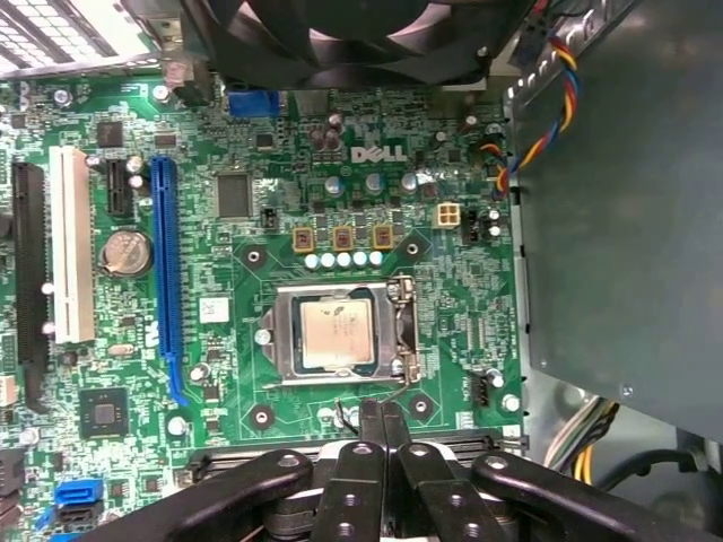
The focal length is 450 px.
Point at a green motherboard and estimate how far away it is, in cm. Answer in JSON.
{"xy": [322, 228], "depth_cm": 21.3}
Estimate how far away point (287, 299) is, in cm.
20.7
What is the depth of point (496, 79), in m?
0.195
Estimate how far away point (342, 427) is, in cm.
21.1
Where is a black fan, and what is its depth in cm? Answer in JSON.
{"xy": [264, 44], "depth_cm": 14.7}
